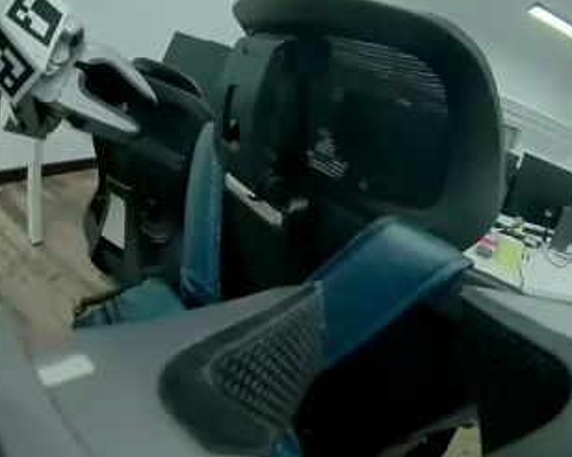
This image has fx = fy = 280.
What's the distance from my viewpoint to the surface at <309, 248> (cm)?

I'd estimate 24.5 cm.

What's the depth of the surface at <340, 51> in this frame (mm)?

Around 162 mm.

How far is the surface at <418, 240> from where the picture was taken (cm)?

16.4 cm from the camera.

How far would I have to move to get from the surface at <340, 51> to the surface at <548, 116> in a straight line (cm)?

roughly 414.8 cm

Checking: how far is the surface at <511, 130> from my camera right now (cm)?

I'd estimate 278.7 cm.

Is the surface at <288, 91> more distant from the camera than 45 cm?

No.

